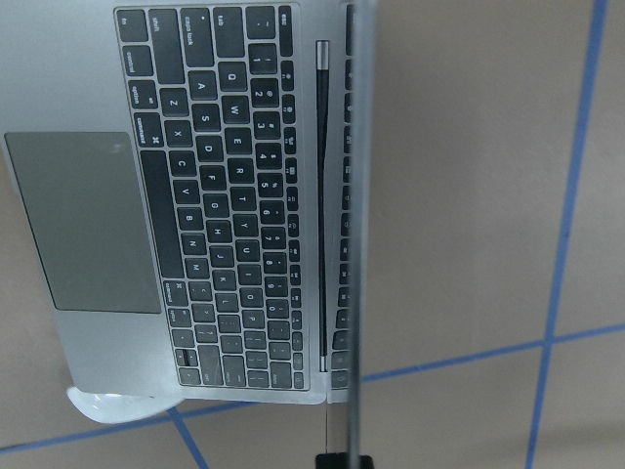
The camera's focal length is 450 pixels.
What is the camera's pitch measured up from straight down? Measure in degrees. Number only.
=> 31
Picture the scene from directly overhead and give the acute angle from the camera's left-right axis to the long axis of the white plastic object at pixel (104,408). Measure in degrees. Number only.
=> 2
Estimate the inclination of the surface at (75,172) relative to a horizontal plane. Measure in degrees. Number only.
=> 11
